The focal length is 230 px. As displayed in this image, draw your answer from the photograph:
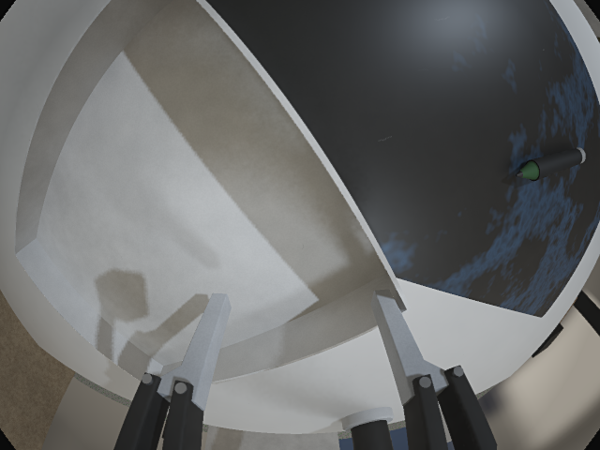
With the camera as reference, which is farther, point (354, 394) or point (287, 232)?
point (354, 394)

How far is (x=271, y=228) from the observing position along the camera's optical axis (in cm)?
11.2

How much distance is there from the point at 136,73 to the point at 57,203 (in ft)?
0.39

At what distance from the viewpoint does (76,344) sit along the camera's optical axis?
0.645 feet

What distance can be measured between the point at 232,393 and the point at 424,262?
0.839 feet

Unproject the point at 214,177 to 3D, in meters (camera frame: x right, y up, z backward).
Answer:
(-0.040, 0.022, -0.100)

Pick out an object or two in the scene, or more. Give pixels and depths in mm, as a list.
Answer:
- marker [543, 167]: 86 mm
- tray [188, 201]: 104 mm

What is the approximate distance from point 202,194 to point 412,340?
4.55 inches

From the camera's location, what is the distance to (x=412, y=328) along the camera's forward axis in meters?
0.16

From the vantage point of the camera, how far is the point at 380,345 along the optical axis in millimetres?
169

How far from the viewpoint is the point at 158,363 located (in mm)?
179

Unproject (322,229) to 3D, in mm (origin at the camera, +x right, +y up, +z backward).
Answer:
(11, -2, -113)

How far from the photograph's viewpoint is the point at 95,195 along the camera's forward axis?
99mm

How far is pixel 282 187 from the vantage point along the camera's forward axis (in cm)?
10.3

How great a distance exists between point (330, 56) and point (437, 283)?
15.7cm

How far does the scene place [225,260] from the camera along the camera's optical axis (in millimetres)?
120

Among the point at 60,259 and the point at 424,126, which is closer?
the point at 424,126

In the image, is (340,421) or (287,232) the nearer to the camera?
(287,232)
